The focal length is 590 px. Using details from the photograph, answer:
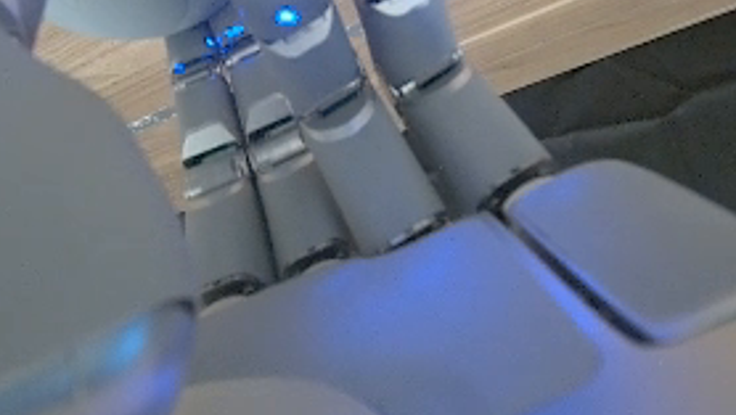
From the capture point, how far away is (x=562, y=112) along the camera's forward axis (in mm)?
631

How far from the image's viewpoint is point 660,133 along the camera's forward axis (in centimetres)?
60.2

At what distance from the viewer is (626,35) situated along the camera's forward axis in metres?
0.579

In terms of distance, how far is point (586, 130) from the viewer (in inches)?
24.46

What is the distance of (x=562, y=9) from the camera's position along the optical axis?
19.17 inches

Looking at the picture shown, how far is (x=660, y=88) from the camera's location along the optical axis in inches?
23.90

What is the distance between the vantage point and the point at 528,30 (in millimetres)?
508

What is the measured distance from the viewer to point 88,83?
0.392 meters

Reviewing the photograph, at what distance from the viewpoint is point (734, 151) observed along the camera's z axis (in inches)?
22.94
